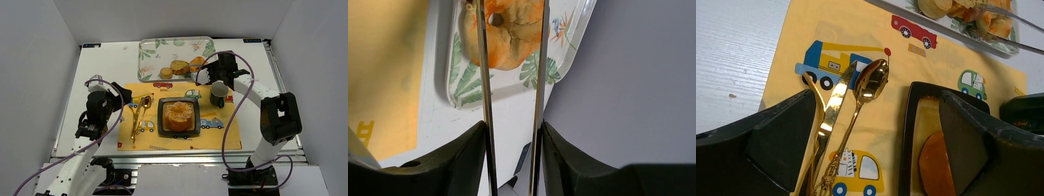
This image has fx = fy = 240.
<question>Would the cutlery at [859, 97] remain out ahead of the end effector after it moves 51 mm forward?</question>
<answer>Yes</answer>
<question>Checking alignment with the cutlery at [859, 97]: does the arm go left or right?</question>
<answer>Left</answer>
